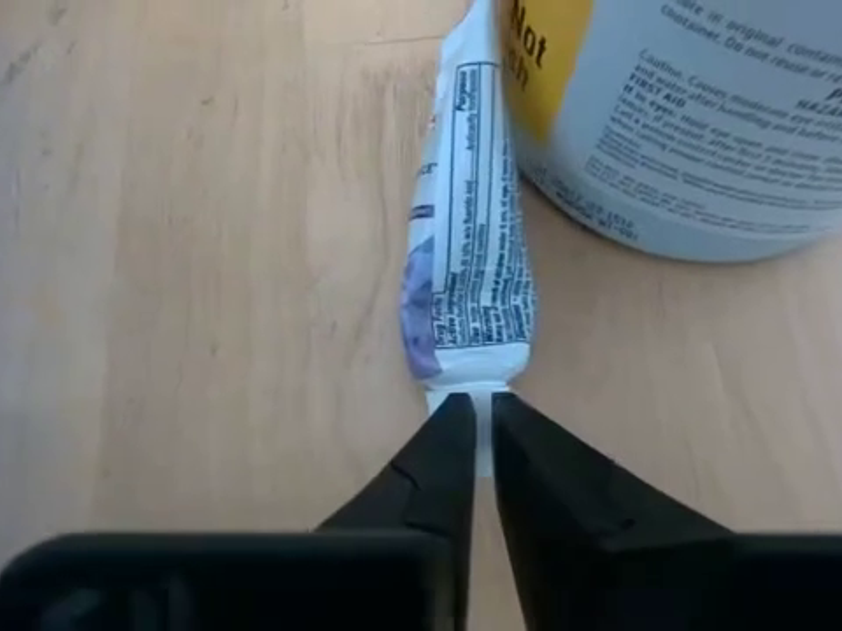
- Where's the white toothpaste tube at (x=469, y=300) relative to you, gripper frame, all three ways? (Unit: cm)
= left: 0.2, up: 2.0, forward: 0.9
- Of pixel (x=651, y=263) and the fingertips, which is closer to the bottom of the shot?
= the fingertips
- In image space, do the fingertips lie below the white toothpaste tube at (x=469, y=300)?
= yes
